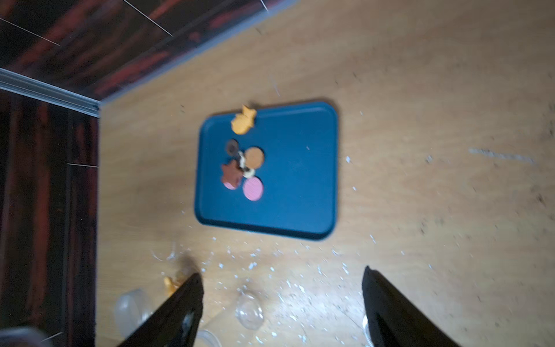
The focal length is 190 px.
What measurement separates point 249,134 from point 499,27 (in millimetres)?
398

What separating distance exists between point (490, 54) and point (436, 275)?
0.945 feet

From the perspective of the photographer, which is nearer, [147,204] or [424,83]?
[424,83]

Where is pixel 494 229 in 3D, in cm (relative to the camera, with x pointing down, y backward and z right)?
(6.8, -24.4, 26.9)

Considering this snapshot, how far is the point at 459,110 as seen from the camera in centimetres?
26.8

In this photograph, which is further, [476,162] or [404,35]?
[404,35]

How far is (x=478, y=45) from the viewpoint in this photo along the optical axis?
26.6 centimetres

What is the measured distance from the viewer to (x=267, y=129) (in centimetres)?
38.2

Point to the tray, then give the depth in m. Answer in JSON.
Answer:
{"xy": [294, 186], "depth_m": 0.350}

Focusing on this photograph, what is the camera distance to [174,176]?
480mm

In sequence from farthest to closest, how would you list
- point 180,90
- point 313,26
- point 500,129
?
point 180,90 > point 313,26 > point 500,129

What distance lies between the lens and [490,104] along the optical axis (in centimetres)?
25.6

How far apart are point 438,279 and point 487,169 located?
149mm

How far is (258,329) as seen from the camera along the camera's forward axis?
0.359 metres

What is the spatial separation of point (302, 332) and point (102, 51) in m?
0.731

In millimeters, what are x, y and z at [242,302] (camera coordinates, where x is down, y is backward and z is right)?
(236, -375, -74)

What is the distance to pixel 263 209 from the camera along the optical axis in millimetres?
371

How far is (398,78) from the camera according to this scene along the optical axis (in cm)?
30.1
